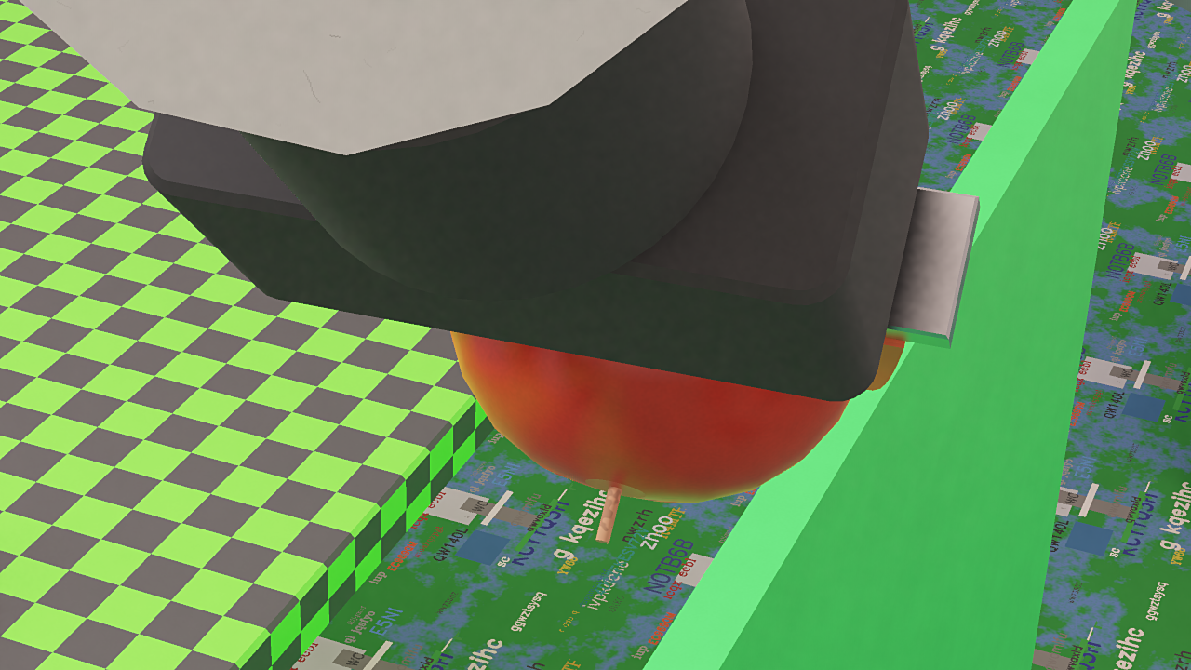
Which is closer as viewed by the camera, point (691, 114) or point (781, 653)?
point (691, 114)

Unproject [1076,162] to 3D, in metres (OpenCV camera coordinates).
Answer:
(0.225, -0.081, 1.122)

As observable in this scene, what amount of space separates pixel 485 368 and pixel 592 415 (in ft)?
0.078

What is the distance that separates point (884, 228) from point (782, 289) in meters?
0.032

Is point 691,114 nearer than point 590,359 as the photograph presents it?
Yes

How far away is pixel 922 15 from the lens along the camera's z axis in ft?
10.344

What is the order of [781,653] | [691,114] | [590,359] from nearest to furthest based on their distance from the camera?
[691,114]
[590,359]
[781,653]

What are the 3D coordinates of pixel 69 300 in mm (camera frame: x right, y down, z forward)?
(-238, -16, 1087)

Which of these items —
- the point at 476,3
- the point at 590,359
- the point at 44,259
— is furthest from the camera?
the point at 44,259

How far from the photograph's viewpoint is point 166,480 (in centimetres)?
96.6

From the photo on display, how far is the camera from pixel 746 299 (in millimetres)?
324

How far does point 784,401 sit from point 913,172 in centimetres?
6.9

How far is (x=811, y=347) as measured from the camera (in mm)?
340

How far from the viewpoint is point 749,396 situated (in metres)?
0.418

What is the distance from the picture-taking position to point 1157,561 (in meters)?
2.114

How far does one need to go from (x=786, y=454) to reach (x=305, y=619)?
0.508 meters

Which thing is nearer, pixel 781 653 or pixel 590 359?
pixel 590 359

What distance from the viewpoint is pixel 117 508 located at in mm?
948

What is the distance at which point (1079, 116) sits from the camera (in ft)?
3.611

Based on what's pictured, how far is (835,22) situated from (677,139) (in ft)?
0.129

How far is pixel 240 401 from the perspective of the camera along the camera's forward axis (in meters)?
1.019

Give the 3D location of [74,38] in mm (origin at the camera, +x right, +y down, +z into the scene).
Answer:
(-39, -22, 179)
